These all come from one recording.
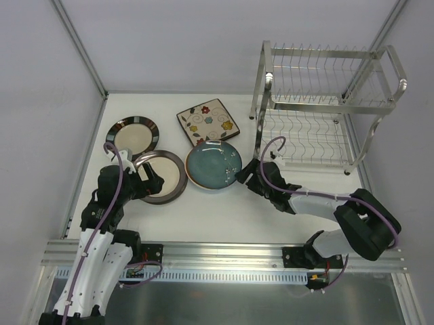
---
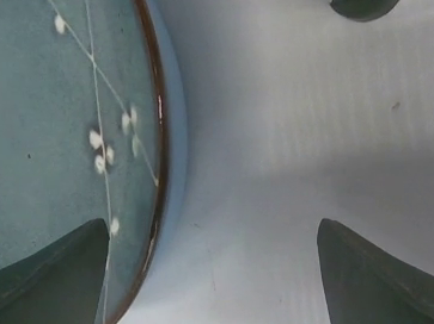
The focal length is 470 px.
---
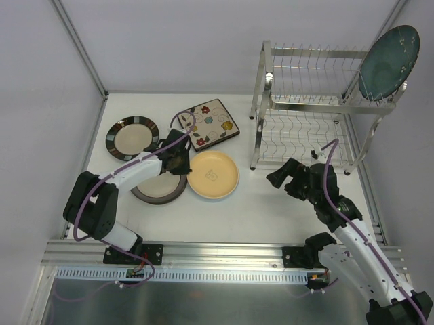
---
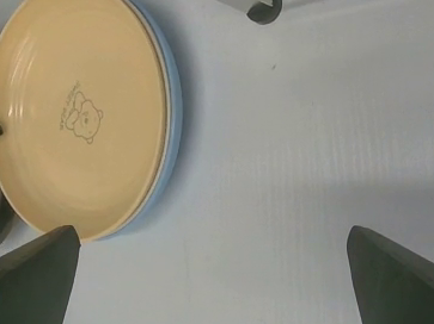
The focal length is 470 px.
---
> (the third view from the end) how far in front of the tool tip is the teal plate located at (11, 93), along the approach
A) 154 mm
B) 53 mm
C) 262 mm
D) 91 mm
D
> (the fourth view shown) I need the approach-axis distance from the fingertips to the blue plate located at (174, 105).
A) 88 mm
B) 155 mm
B
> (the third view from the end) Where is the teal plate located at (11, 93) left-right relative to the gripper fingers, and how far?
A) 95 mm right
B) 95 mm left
B
